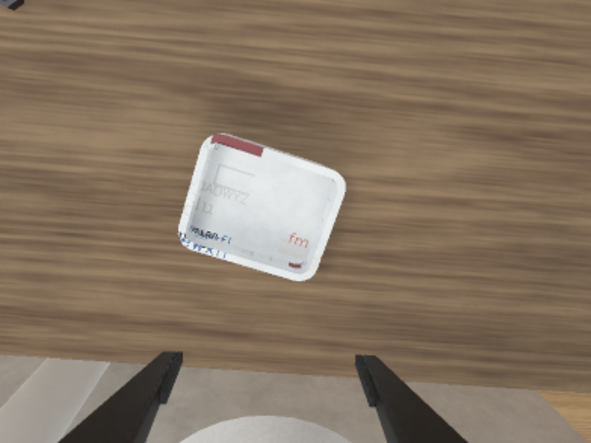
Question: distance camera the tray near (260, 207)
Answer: 311 mm.

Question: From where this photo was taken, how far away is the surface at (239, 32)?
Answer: 280 mm.

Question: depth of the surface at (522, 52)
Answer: 298 mm.

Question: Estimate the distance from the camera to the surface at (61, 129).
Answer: 288 mm.

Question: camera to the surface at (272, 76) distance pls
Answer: 289 mm.

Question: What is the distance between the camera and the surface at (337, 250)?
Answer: 327 mm.

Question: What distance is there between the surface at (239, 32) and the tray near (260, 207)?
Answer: 131 mm.

